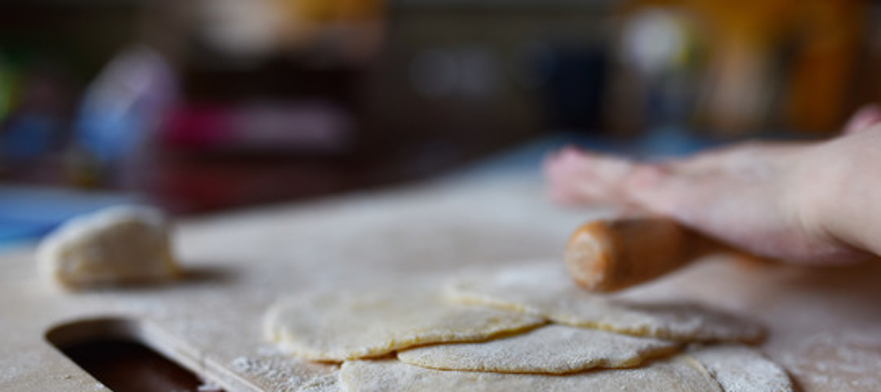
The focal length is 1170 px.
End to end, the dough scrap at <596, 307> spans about 113 mm.
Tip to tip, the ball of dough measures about 53 mm.
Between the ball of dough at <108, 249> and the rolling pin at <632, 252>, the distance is 209 mm.
